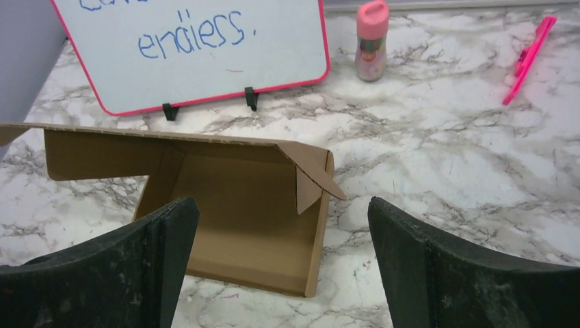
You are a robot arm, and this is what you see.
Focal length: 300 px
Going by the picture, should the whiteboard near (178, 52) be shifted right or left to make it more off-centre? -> left
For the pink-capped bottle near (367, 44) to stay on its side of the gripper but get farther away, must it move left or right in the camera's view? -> right
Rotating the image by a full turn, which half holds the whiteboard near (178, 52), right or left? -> left
